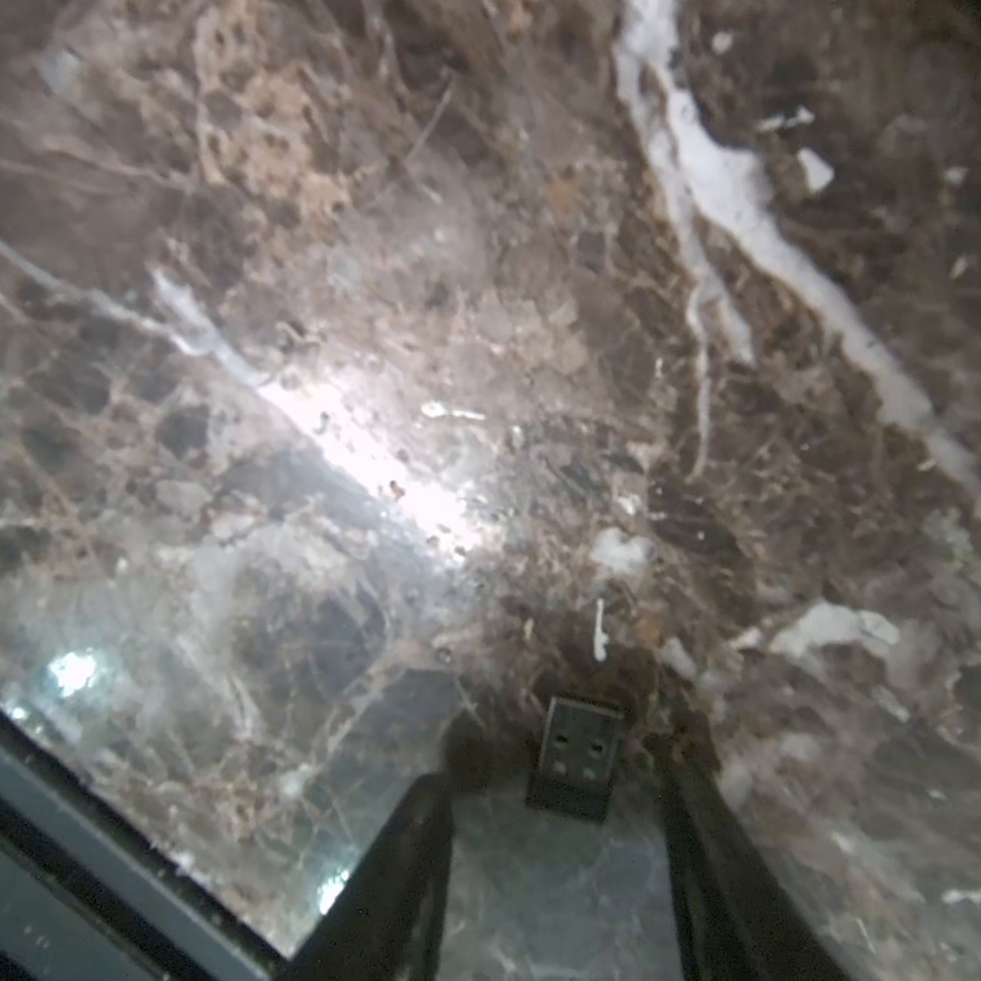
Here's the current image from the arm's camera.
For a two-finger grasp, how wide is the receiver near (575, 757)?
1.4 centimetres
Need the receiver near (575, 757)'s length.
It comes to about 2.1 centimetres.
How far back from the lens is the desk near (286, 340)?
Somewhere near 8.8 centimetres.
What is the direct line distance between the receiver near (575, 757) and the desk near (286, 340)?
Approximately 8.0 centimetres.
